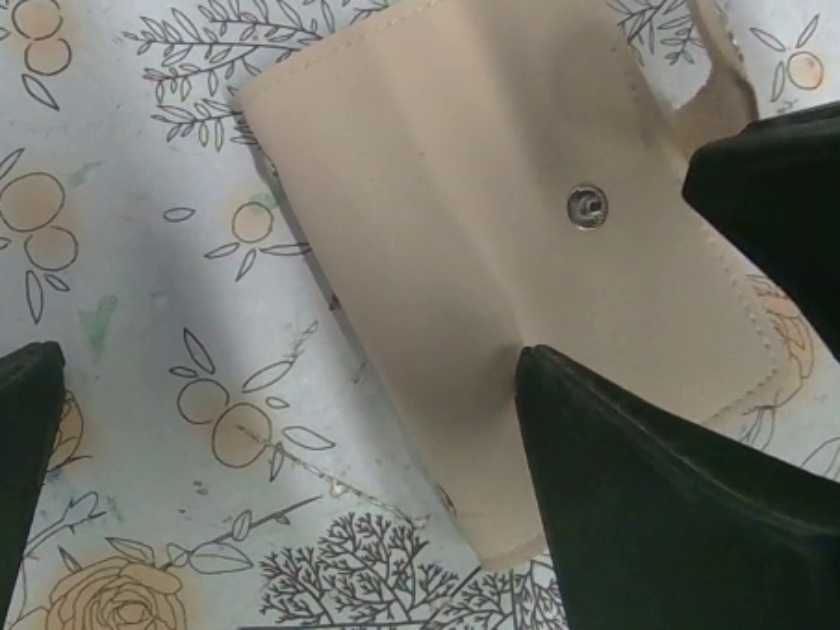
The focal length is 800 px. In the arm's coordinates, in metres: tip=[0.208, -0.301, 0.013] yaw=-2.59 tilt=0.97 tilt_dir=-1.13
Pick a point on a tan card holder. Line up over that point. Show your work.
Tan card holder: at (475, 147)
Going straight down, the gripper lands at: (283, 360)
Error right in the picture ≈ 0.036 m
Error up in the picture ≈ 0.041 m
Picture right, in the arm's axes = (cos(yaw), sin(yaw)) = (cos(-2.59), sin(-2.59)) = (-0.852, -0.524)
Picture up, in the arm's axes = (-sin(yaw), cos(yaw)) = (0.524, -0.852)
Move = error right · picture right + error up · picture up = 0.036 · (-0.852, -0.524) + 0.041 · (0.524, -0.852) = (-0.009, -0.054) m
New position = tip + move = (0.208, -0.301) + (-0.009, -0.054) = (0.199, -0.355) m
Distance to move = √((-0.009)² + (-0.054)²) = 0.055 m
Lined up before moving (within 0.02 m)? 0.055 ≥ 0.02, so no
